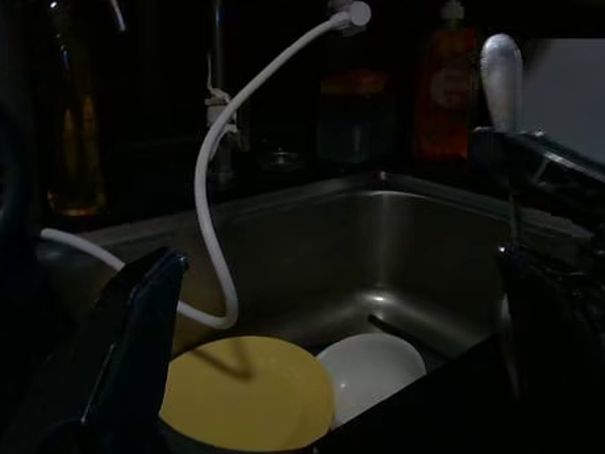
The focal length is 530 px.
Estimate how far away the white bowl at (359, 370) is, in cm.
59.6
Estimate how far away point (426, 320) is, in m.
0.737
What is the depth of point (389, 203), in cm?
76.9
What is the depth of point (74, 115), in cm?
55.1
